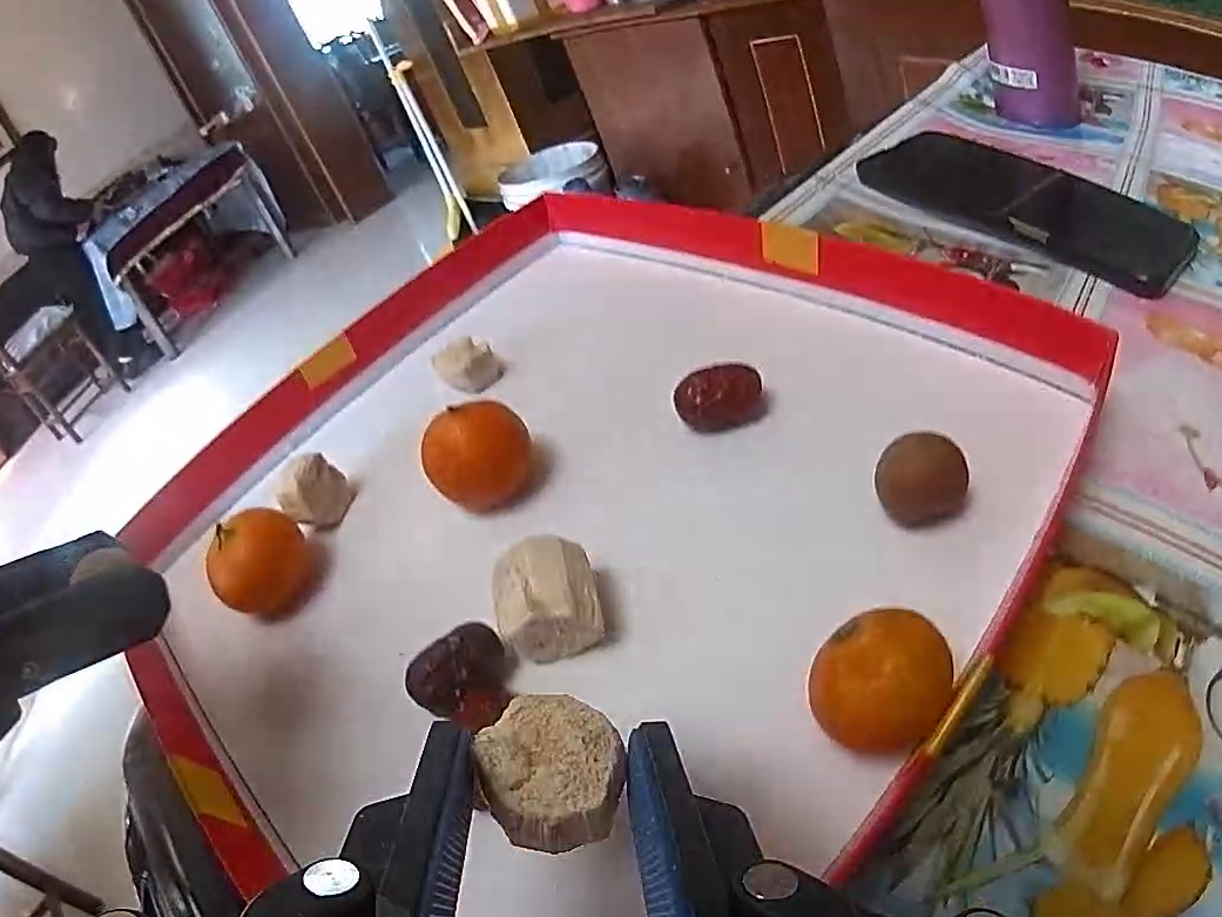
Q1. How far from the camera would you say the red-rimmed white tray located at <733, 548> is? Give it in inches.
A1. Approx. 7.4 inches.

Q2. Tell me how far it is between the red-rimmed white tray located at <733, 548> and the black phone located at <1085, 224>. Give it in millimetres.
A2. Approx. 236 millimetres.

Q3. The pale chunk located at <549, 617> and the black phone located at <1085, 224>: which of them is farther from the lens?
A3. The black phone.

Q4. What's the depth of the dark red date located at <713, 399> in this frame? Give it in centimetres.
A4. Approx. 20.9 centimetres.

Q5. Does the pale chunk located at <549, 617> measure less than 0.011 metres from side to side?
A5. No.

